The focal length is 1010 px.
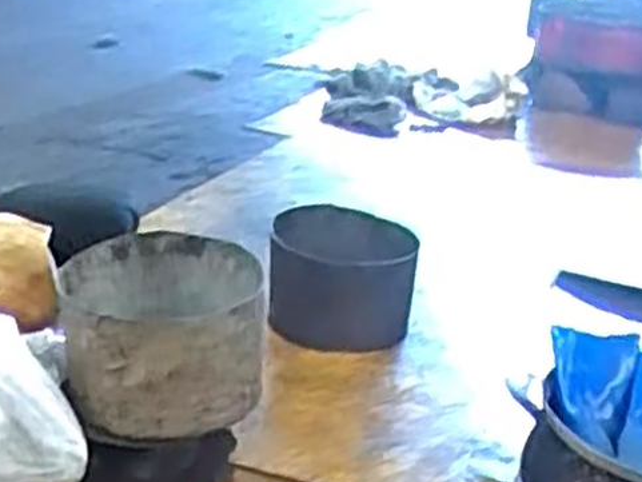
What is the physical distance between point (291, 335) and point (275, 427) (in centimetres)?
24.9

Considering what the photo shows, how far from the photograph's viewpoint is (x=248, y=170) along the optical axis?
260.9 cm

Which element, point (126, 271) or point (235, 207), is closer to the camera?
point (126, 271)

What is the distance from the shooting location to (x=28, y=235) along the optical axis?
1.39 m

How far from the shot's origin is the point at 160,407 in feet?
4.24

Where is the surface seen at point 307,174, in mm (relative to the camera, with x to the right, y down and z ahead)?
(-36, -178, 2713)

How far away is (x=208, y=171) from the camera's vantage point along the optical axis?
2.57 m

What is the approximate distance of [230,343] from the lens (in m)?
1.30

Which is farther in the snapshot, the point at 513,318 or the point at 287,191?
the point at 287,191

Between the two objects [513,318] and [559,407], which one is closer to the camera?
[559,407]

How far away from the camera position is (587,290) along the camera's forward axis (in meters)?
2.02

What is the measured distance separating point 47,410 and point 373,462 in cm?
48.6

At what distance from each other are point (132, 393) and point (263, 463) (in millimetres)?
277

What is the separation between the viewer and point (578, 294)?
6.617ft

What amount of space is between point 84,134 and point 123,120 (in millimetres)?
166

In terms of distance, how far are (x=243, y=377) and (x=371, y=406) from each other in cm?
34.5

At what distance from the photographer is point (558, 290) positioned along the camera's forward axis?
80.14 inches

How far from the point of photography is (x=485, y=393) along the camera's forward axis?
1727 millimetres

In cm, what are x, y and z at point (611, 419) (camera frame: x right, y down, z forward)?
(31.5, 19.4, 109.7)

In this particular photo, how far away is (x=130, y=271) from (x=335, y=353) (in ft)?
1.51

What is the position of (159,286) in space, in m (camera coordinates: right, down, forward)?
(-0.233, 0.065, 1.461)

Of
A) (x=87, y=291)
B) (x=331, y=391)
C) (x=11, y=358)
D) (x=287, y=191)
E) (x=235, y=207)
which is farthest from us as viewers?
(x=287, y=191)

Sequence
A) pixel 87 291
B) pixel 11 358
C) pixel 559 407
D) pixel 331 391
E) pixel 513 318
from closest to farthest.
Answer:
pixel 559 407, pixel 11 358, pixel 87 291, pixel 331 391, pixel 513 318
